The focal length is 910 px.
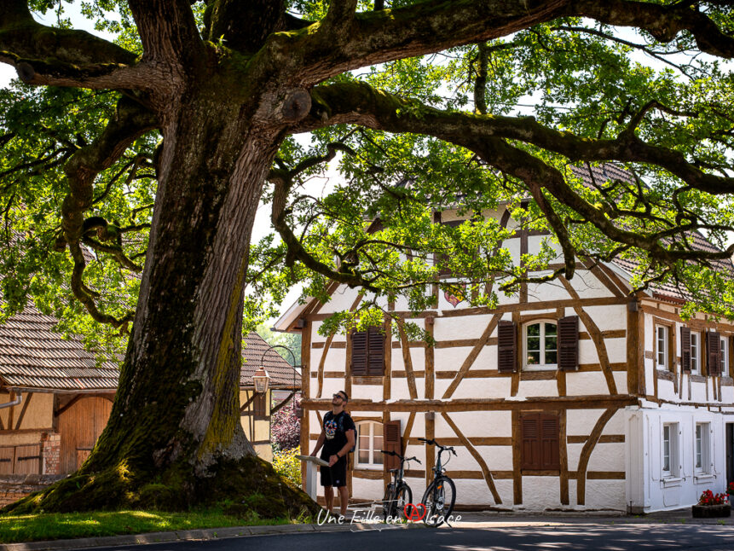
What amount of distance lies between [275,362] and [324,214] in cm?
2014

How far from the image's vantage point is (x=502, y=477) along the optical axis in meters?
22.2

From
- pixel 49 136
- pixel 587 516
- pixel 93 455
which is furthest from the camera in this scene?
pixel 587 516

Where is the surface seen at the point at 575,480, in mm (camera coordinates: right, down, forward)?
(4880, 4789, 21171)

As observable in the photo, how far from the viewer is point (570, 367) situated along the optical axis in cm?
2164

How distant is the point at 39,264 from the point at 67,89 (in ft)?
13.3

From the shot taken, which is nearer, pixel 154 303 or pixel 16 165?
pixel 154 303

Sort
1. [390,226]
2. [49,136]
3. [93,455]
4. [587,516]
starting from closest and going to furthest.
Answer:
[93,455]
[49,136]
[390,226]
[587,516]

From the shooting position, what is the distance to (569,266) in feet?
41.7

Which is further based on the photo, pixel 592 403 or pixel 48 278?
pixel 592 403

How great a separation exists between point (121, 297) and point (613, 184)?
10.3m

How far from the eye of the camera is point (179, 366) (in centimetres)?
888

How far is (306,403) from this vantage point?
26478mm

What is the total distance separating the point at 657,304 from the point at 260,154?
49.4ft

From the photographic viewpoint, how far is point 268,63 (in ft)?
29.8

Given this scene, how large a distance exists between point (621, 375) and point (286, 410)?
21444 millimetres

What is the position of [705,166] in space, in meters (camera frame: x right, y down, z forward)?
(4.34, -1.39, 11.57)

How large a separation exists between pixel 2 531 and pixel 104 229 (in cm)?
725

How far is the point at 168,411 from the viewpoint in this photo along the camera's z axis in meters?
8.74

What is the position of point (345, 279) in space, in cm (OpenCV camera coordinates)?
(-36, 6, 1541)

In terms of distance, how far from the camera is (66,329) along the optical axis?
18060 millimetres

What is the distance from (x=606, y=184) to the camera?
13746mm
